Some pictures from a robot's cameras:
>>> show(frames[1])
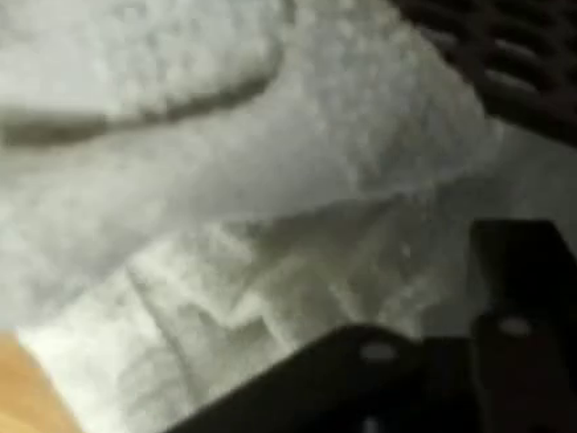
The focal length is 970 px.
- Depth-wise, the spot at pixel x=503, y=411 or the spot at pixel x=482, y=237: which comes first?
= spot at pixel x=503, y=411
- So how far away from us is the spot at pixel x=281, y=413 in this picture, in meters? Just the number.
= 0.109
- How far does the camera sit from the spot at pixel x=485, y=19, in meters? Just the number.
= 0.181
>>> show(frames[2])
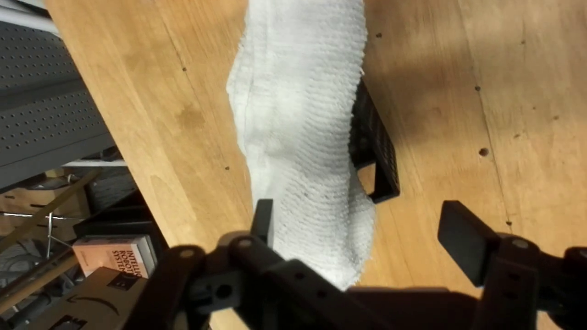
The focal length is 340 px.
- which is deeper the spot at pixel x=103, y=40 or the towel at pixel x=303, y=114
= spot at pixel x=103, y=40
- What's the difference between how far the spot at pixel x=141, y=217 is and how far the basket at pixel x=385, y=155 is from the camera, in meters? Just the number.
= 0.841
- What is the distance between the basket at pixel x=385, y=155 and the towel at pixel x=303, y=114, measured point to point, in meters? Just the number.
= 0.090
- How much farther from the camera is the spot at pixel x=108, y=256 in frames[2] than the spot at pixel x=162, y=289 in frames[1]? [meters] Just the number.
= 0.925
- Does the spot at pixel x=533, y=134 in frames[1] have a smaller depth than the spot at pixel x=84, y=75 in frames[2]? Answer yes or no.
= Yes.
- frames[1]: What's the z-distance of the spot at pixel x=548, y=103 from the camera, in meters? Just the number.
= 0.157
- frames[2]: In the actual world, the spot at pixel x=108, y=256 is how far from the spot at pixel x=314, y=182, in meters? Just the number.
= 1.079
